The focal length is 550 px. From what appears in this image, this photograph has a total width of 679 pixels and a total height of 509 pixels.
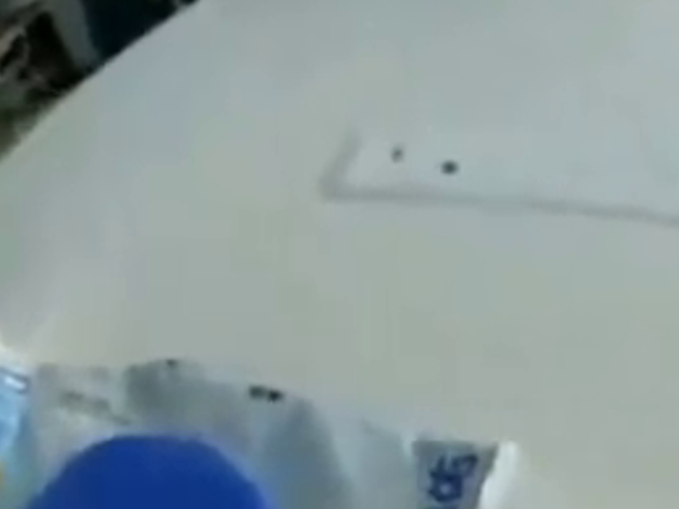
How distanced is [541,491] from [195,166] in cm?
29.8

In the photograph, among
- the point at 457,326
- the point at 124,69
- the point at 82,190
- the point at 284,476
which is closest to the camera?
the point at 284,476

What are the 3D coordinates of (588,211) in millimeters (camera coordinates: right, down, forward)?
(116, -24, 244)

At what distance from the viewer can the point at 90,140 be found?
473 mm

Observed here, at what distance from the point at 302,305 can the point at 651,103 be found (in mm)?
254

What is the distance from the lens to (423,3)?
0.53m

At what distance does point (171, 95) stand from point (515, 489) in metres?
0.45

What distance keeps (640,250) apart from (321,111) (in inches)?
9.25

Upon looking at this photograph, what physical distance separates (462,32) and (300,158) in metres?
0.21

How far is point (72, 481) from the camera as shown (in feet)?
0.54

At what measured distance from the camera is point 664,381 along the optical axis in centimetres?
16.9

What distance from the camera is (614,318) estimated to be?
0.20m

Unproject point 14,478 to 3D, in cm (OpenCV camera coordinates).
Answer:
(-12.8, 7.7, 17.4)

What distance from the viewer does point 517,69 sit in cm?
37.0

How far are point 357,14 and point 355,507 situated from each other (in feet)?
1.69

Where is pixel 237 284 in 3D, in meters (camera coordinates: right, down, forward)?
(-0.049, 0.013, 0.262)

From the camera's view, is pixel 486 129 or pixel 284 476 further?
pixel 486 129

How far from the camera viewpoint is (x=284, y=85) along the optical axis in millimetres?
431

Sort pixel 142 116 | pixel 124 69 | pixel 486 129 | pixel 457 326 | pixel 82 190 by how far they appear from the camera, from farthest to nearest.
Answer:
pixel 124 69
pixel 142 116
pixel 82 190
pixel 486 129
pixel 457 326

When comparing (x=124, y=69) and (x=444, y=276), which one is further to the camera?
(x=124, y=69)

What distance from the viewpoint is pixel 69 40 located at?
11.384 ft

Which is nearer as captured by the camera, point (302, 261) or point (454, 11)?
point (302, 261)

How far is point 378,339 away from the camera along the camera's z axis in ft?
0.71
